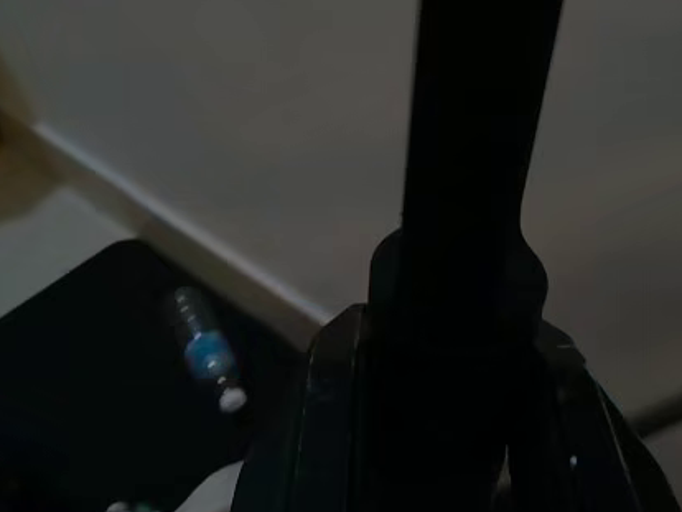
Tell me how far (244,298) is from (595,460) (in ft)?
2.872

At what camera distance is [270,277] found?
0.874m

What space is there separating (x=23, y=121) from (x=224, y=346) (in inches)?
20.56

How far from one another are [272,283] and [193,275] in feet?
0.553

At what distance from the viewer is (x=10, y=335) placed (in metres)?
0.902

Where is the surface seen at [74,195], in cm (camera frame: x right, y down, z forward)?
(-42.9, -9.9, 109.4)

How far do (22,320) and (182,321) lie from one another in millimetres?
226

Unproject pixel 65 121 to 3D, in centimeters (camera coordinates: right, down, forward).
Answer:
(-40.4, -19.9, 99.0)

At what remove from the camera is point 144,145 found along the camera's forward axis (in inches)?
35.05

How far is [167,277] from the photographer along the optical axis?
979mm

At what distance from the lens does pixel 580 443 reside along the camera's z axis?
72 mm

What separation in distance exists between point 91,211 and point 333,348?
106.7 centimetres

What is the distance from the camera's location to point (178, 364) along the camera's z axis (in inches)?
34.69

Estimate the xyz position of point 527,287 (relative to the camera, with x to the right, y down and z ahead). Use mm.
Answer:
(23, 4, 80)

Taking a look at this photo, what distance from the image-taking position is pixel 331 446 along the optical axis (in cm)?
7.1

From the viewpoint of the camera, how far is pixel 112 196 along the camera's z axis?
3.316 ft

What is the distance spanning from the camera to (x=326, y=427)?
0.073m

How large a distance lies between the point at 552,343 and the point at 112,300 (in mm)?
928

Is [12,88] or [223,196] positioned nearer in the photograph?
[223,196]
